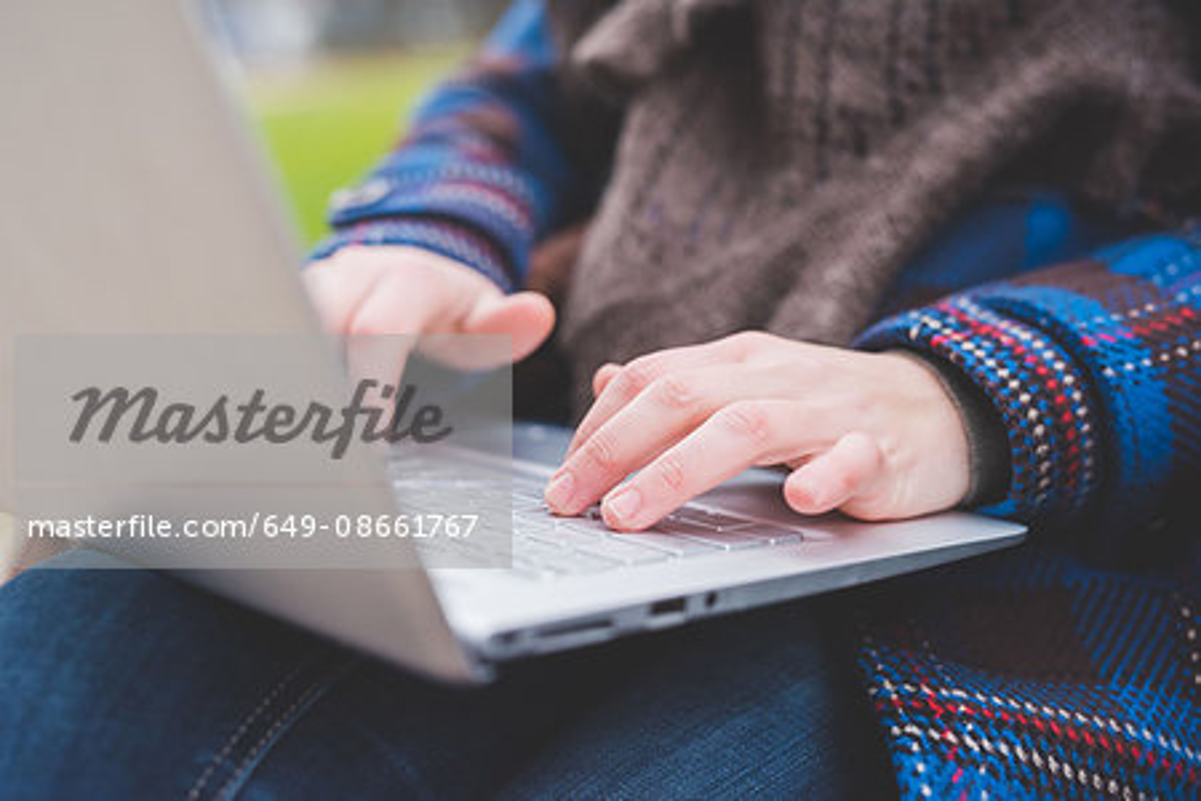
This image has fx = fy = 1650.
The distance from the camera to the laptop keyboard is 28.1 in.
